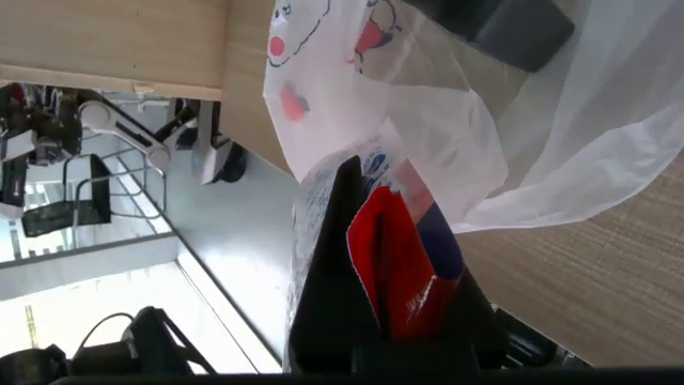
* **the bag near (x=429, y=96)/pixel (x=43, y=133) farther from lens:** Pixel (x=43, y=133).
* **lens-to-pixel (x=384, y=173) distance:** 10.2 centimetres.
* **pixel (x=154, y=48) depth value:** 45.9 centimetres.
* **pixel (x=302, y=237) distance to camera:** 13.2 centimetres.
